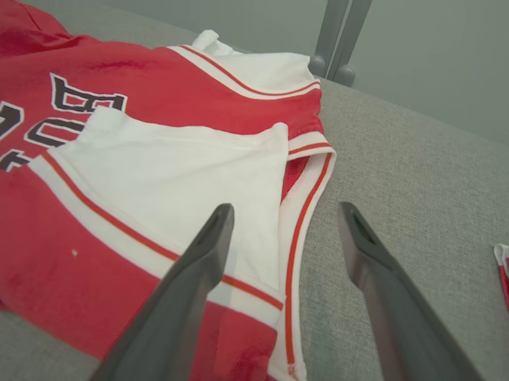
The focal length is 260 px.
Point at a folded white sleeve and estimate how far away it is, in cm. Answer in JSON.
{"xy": [176, 174], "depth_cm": 16.3}
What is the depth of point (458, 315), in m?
0.159
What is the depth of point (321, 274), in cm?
15.9
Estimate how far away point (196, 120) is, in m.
0.199
